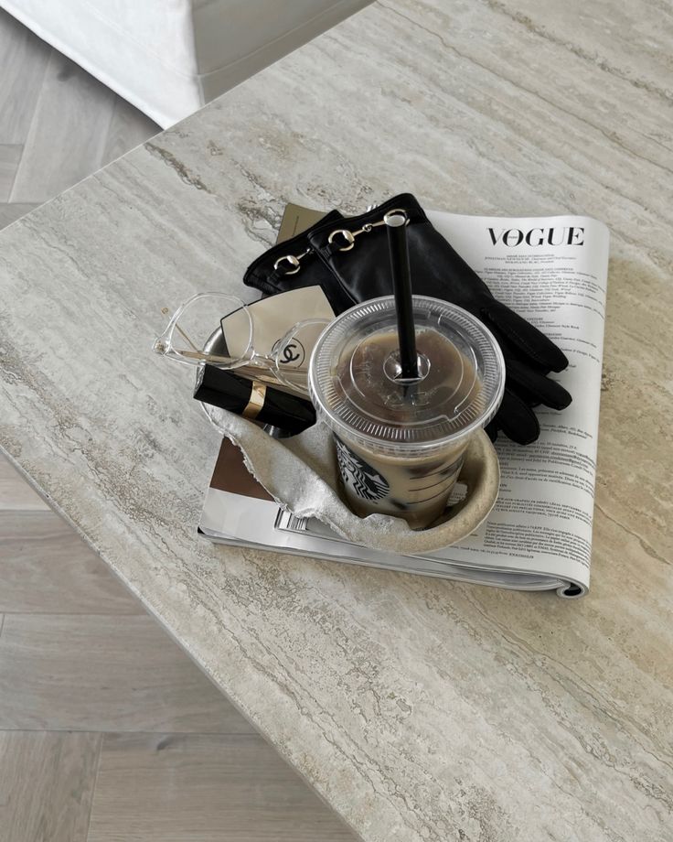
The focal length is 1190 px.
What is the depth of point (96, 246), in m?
0.80
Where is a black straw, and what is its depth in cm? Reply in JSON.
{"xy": [401, 292], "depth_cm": 51.8}
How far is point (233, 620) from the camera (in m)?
0.66
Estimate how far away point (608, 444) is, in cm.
70.6
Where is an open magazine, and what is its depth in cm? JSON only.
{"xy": [528, 472], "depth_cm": 67.6}
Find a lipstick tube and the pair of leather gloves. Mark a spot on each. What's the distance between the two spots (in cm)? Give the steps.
Lipstick tube: pixel (253, 400), depth ≈ 64.2 cm
Pair of leather gloves: pixel (432, 275), depth ≈ 73.3 cm
Gap across the image ≈ 13.0 cm
Depth gap = 73.3 − 64.2 = 9.1 cm
Distance = √(gap across the image² + depth gap²) = √(13.0² + 9.1²) = 15.9 cm
